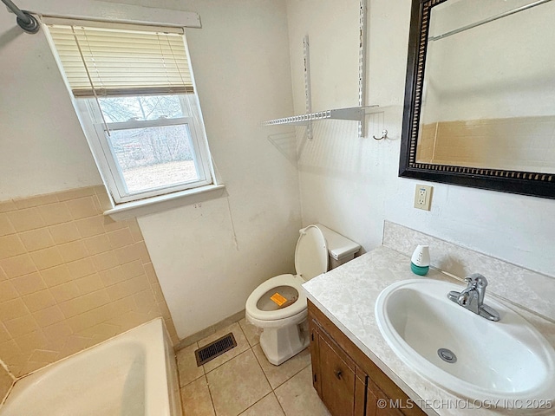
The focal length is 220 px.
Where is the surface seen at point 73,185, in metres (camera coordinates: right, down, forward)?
(-1.04, -0.11, 1.13)

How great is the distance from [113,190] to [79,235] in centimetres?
29

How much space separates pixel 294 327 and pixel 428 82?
1552 millimetres

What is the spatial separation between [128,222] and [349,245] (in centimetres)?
132

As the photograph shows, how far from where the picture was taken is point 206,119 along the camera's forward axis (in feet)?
4.41

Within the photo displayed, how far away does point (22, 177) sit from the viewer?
3.39ft

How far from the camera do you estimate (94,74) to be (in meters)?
1.10

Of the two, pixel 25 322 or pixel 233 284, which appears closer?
pixel 25 322

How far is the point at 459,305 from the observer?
805mm

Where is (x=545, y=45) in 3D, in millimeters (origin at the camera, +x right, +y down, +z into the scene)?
(740, -450, 614)

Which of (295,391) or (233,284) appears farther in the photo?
(233,284)

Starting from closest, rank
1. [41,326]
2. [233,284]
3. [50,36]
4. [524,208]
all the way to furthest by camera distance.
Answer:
[524,208]
[50,36]
[41,326]
[233,284]

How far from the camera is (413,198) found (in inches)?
40.5

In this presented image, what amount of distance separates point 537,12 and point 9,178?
79.6 inches

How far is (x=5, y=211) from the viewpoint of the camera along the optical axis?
1.03 m

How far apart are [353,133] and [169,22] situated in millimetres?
1117

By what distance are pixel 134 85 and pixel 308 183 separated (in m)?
1.21

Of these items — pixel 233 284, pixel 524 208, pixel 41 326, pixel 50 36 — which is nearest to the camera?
pixel 524 208

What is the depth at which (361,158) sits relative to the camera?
1.22 meters

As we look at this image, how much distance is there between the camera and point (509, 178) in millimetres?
724

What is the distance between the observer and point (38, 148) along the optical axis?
1035 mm

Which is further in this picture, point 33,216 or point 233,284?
point 233,284

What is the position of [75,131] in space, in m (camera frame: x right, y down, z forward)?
(-0.99, -0.37, 1.08)
